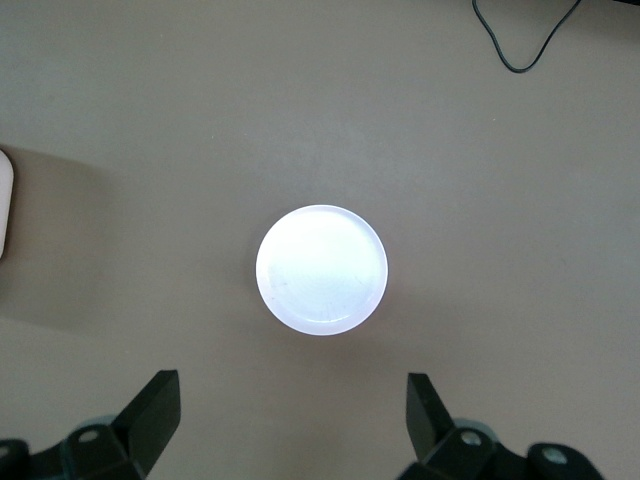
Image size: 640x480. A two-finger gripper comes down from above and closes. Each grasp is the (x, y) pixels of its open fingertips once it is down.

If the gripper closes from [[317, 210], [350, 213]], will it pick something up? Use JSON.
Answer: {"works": false, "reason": "too_narrow"}

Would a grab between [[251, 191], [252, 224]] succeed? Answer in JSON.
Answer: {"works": false, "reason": "misses"}

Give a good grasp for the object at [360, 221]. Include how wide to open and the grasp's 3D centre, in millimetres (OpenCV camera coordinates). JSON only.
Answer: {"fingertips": [[255, 243], [281, 254]], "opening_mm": 41, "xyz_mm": [-78, 10, 561]}

